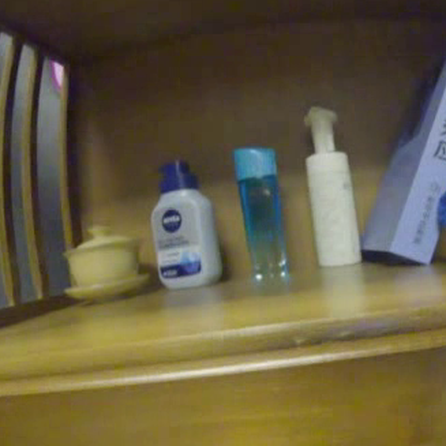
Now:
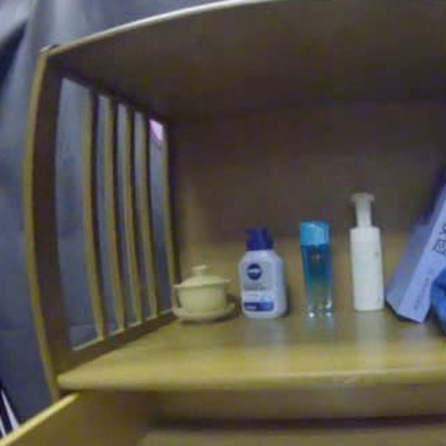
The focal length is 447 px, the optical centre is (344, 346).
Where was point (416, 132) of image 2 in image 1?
[375, 60]
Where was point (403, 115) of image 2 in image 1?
[358, 44]
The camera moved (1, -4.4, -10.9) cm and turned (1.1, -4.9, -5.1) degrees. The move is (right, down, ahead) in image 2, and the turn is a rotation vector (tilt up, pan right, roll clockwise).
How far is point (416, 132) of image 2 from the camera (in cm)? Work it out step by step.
In image 1: (375, 60)
Lens distortion: too large to triangulate
Depth by eye: about 54.3 cm
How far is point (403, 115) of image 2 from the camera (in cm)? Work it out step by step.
In image 1: (358, 44)
Lens distortion: too large to triangulate
Depth by eye: about 53.8 cm
